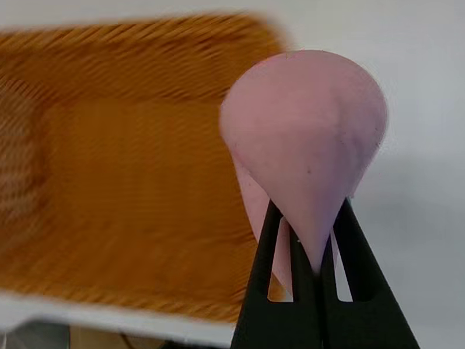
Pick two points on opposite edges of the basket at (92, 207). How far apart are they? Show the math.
True size ~ 19.9 cm
Edges: (72, 300), (109, 24)
Size in pixels = sqrt((109 - 72)**2 + (300 - 24)**2) = 278 px
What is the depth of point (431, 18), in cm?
28.2
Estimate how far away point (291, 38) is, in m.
0.310
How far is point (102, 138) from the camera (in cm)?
35.8
